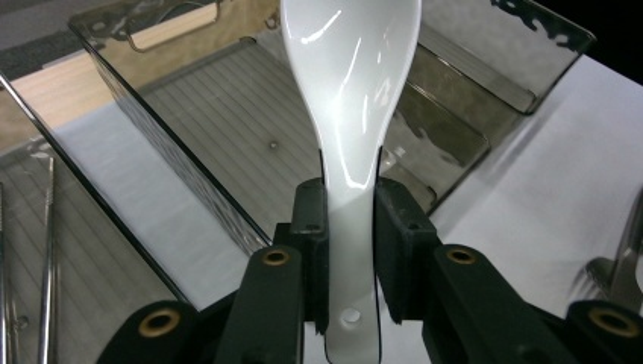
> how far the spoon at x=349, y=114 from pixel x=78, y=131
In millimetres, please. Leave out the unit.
274
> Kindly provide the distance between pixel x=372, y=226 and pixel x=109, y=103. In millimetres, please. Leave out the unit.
289
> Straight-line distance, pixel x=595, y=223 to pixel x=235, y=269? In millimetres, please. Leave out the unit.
305
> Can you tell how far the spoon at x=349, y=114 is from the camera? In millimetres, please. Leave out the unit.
84
